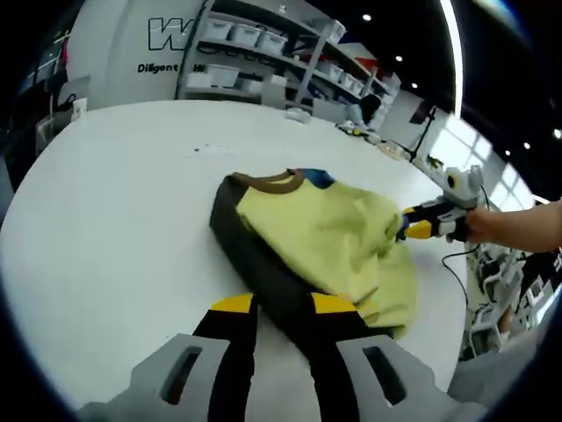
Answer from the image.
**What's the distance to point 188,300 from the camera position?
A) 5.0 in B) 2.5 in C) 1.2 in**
A

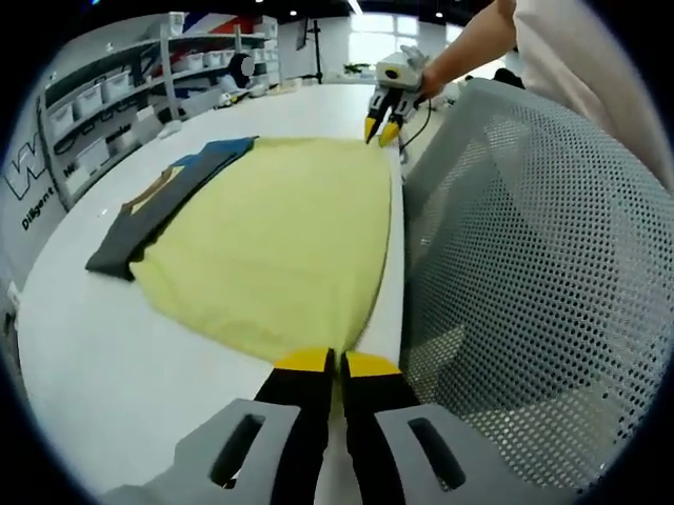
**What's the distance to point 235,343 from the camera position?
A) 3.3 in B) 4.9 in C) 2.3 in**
B

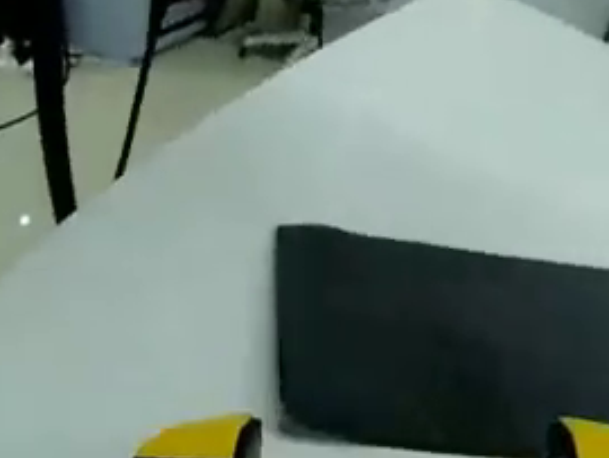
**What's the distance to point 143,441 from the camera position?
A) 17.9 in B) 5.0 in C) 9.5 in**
B

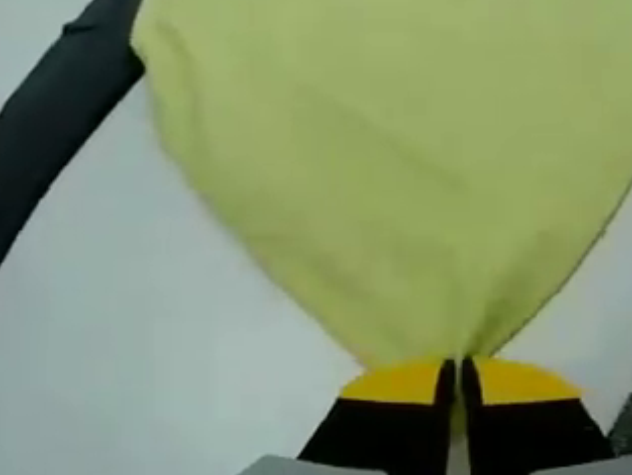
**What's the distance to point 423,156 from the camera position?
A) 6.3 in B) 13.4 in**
A

